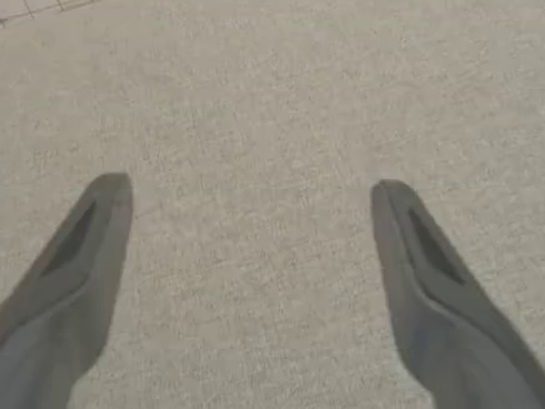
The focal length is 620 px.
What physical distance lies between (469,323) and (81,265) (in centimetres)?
5.3

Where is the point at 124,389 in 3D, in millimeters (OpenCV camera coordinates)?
(-57, 72, 243)

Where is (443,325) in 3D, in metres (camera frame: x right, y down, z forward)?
(0.022, 0.016, 0.084)

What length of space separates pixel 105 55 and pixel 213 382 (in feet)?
0.721

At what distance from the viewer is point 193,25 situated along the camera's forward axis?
37.4cm

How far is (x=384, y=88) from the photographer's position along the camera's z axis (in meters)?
0.319

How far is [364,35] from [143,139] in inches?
5.43

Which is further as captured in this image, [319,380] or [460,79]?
[460,79]

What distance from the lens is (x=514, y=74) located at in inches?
12.47

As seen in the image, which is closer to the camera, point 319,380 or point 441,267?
point 441,267

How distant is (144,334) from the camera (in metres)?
0.254

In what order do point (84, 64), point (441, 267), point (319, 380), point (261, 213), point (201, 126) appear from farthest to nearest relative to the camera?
point (84, 64) > point (201, 126) > point (261, 213) > point (319, 380) > point (441, 267)

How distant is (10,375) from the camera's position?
7.1cm

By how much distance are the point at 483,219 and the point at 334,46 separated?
0.431ft

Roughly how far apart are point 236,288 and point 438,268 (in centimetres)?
17.7

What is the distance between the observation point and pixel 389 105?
0.312 m

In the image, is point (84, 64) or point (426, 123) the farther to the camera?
point (84, 64)

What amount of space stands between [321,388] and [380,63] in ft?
0.578

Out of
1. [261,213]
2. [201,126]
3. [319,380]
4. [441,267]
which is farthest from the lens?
[201,126]

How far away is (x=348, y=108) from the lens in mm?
314

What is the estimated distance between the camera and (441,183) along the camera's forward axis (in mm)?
282

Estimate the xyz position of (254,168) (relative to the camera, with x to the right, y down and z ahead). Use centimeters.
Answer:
(-0.8, -1.7, 29.8)

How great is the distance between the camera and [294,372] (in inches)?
9.52
